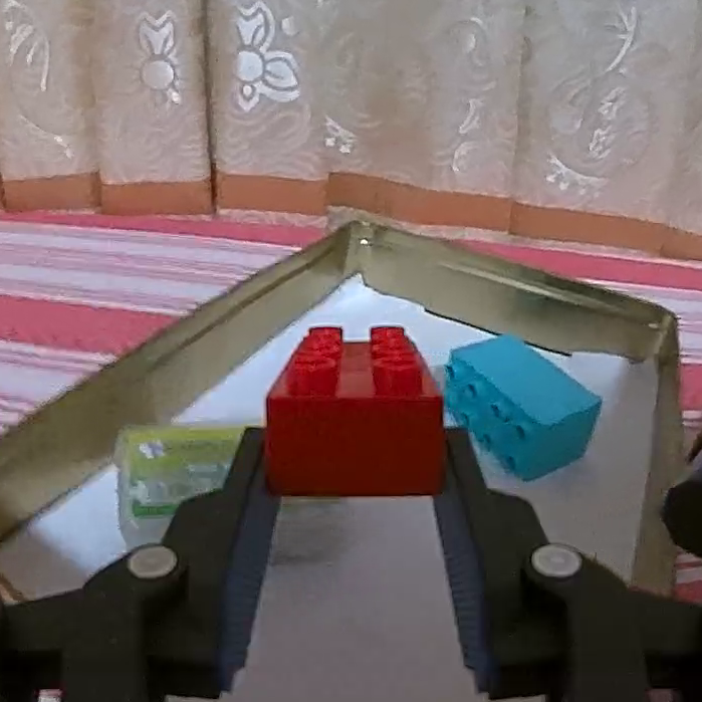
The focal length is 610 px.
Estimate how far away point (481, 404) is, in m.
0.258
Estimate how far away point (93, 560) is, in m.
0.176
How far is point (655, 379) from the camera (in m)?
0.314
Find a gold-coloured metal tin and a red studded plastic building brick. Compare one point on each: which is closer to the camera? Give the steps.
Gold-coloured metal tin: pixel (61, 445), depth ≈ 19.1 cm
Red studded plastic building brick: pixel (352, 413), depth ≈ 10.4 cm
Depths: 10.4 < 19.1
Closer: red studded plastic building brick
